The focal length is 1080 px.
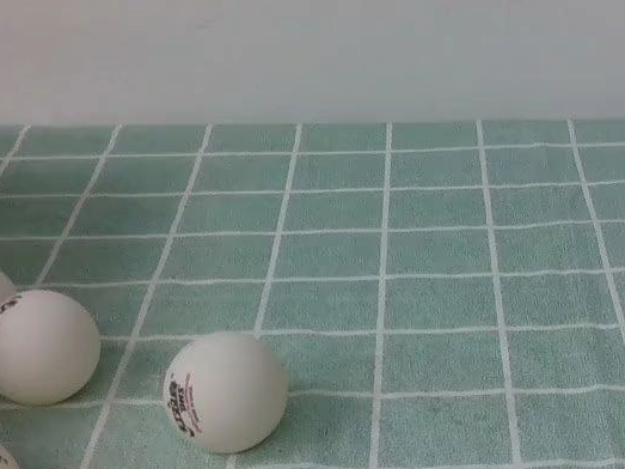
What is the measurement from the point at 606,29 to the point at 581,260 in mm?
156

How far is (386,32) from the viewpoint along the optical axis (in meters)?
0.57

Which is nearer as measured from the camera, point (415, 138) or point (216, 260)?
point (216, 260)

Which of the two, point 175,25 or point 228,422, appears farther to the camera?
point 175,25

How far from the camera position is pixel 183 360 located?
362mm

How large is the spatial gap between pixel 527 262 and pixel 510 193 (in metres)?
0.07

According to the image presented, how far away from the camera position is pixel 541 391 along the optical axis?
38.4 cm

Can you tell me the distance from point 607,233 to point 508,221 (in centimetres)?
4.6

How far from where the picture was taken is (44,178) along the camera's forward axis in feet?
1.85

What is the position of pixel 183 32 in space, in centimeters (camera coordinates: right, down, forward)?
(-6.5, -10.2, 57.9)

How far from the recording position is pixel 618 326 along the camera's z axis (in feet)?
1.36

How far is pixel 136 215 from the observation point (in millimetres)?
523

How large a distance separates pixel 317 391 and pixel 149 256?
129mm

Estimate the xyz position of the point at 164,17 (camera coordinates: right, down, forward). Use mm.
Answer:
(-73, -109, 575)

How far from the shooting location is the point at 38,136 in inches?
23.89

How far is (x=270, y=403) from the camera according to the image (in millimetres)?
359

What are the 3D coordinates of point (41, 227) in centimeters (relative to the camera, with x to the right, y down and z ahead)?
(-12.3, -0.2, 52.0)

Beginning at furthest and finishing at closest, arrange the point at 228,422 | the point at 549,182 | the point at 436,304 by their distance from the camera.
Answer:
the point at 549,182 → the point at 436,304 → the point at 228,422

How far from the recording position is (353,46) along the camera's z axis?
574mm

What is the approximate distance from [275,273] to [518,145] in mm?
167

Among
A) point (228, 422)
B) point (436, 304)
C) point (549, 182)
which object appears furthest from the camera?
point (549, 182)

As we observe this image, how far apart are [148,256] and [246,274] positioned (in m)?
0.05

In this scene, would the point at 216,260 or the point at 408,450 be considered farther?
the point at 216,260
